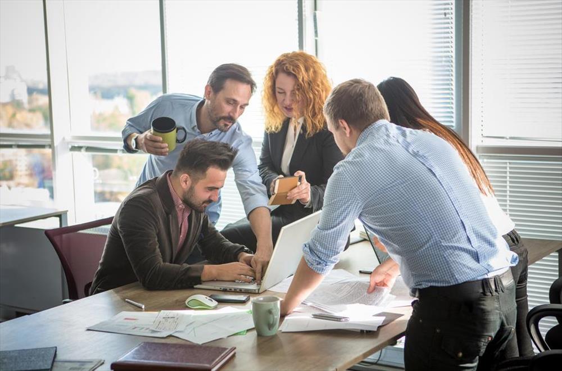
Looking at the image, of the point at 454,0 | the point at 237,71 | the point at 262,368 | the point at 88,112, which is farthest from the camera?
the point at 88,112

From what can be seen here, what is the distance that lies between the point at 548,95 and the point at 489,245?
2.05 meters

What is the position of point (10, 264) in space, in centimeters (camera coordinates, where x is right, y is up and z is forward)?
(-183, -54, 452)

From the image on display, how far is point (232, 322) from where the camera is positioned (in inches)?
81.4

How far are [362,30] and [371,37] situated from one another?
0.08m

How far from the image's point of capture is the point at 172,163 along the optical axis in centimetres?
336

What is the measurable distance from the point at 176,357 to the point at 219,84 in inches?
69.0

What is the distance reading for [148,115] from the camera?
11.6 ft

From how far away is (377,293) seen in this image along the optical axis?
2348 millimetres

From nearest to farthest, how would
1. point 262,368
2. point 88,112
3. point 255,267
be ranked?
point 262,368, point 255,267, point 88,112

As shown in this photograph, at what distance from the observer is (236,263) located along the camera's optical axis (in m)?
2.62

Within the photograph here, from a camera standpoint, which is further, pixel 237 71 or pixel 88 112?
pixel 88 112

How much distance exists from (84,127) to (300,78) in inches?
104

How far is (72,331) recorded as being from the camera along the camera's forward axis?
2.03m

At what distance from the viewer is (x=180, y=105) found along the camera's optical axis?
137 inches

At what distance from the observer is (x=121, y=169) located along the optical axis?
17.3 feet

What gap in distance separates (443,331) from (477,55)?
2.39 metres

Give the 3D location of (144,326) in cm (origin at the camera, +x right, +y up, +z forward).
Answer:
(-42, -43, 204)

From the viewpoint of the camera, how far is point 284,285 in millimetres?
2520

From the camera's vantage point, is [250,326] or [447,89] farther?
[447,89]

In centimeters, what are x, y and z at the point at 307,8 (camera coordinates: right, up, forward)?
(17, 115, 432)

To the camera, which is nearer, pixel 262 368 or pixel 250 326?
pixel 262 368

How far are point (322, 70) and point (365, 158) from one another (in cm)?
162
